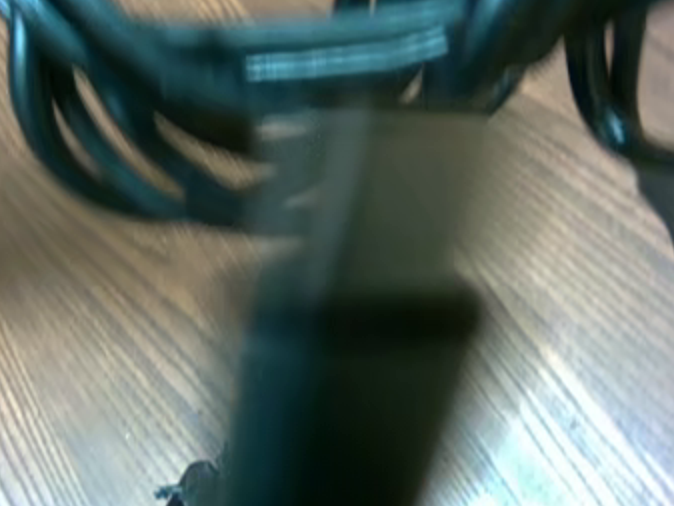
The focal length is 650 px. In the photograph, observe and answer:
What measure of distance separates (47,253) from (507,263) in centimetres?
31.6

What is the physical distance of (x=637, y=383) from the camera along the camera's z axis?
0.398 m

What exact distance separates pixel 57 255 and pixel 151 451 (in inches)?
6.20

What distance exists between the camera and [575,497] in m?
0.375

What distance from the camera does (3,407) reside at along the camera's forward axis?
0.403 metres

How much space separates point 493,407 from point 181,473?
0.625 feet

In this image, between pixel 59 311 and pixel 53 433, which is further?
pixel 59 311

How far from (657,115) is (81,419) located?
1.424ft

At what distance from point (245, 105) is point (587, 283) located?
0.385m

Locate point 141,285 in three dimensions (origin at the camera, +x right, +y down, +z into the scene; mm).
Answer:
(-135, 22, 432)

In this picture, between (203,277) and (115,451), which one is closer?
(115,451)

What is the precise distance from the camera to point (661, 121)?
0.466m

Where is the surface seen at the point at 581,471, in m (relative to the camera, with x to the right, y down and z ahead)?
(0.135, 0.122, 0.380)

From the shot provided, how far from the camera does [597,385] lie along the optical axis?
39.9 centimetres

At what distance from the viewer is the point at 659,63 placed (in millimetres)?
485

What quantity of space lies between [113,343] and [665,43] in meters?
0.440

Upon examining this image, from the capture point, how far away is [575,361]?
40.4 centimetres

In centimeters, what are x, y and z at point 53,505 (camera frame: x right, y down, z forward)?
(-17.5, 15.6, 37.9)

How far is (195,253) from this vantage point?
1.443ft

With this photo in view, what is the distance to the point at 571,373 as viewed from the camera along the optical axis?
1.317 ft
